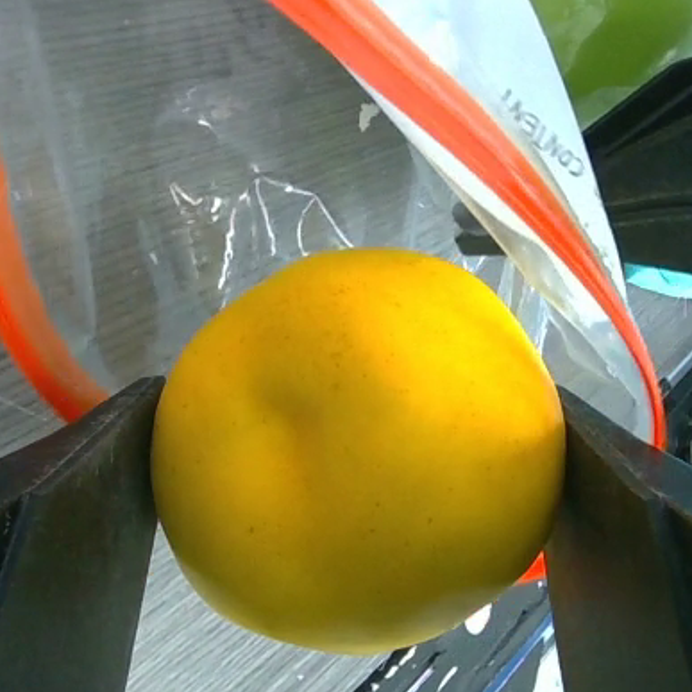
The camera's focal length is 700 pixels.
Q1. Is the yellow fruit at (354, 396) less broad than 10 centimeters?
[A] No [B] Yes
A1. [B] Yes

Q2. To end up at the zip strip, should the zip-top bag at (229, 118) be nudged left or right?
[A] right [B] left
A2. [A] right

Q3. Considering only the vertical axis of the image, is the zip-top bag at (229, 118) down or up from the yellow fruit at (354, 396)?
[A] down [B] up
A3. [B] up

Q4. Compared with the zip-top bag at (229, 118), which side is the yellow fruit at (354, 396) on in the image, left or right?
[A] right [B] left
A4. [A] right

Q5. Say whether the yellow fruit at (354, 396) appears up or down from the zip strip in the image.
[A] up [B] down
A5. [B] down

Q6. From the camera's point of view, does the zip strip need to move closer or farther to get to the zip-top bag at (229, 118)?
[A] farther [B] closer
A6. [A] farther

